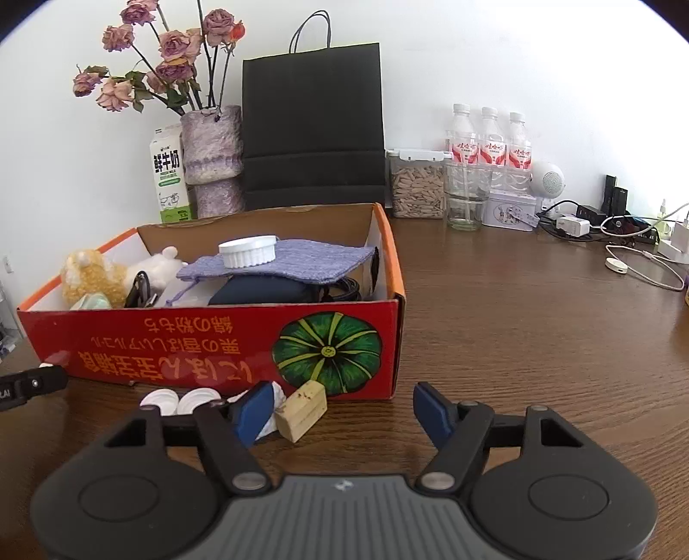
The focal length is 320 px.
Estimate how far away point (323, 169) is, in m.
0.524
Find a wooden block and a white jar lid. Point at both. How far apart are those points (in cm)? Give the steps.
Wooden block: pixel (307, 403), depth ≈ 16.8 cm
White jar lid: pixel (166, 399), depth ≈ 18.3 cm
Difference across the image ≈ 9.8 cm
Depth difference = 18.3 - 16.8 = 1.5 cm
Straight-line distance = √(difference across the image² + depth difference²) = √(9.8² + 1.5²) = 9.9 cm
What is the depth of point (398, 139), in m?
0.582
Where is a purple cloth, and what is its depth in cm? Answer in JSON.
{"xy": [307, 261], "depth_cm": 21.9}
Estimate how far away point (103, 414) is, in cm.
17.6
